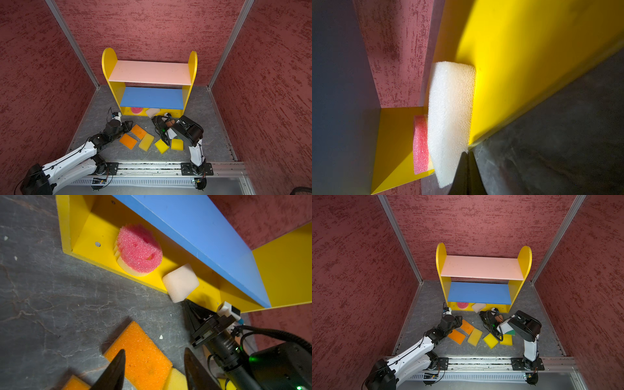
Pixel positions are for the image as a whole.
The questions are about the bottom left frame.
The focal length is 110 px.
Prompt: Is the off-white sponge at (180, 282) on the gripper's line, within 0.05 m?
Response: no

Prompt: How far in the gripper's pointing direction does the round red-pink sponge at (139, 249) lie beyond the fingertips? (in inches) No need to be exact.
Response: 7

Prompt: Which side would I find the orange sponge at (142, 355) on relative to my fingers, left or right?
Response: left

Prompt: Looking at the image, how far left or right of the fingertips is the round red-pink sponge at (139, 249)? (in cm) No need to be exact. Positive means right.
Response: -3

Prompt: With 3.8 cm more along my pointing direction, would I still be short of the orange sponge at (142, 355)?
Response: yes

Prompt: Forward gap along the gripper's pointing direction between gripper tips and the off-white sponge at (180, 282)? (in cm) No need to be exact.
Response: 20

